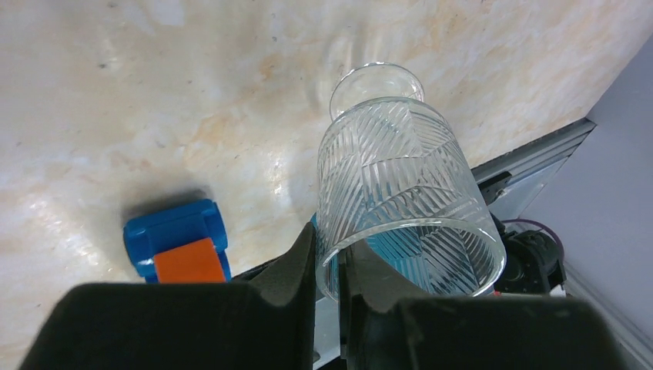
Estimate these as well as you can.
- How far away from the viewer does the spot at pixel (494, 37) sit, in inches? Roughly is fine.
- 10 in
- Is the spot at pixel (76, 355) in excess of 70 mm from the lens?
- no
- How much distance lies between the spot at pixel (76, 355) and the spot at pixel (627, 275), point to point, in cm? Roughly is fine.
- 84 cm
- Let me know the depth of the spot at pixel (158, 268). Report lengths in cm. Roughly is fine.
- 18 cm
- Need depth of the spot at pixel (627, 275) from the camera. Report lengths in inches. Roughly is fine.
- 24 in
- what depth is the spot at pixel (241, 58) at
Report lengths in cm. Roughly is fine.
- 17 cm
